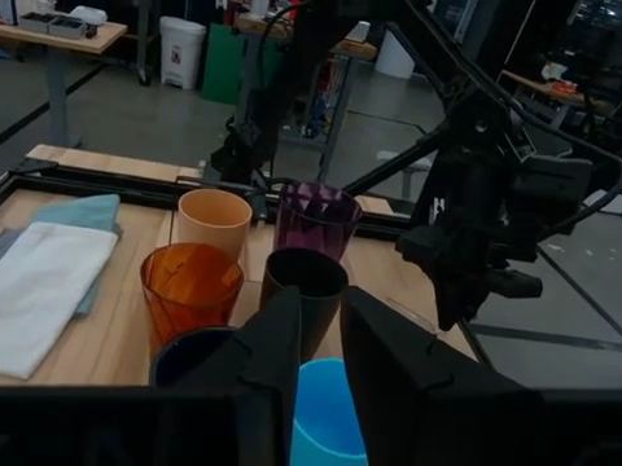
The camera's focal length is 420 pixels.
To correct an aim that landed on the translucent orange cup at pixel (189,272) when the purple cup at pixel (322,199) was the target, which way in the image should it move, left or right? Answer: Right
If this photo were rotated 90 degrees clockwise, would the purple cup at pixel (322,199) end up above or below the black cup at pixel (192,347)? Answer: Below
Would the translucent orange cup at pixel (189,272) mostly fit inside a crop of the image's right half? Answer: No
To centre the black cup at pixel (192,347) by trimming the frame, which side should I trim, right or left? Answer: Right
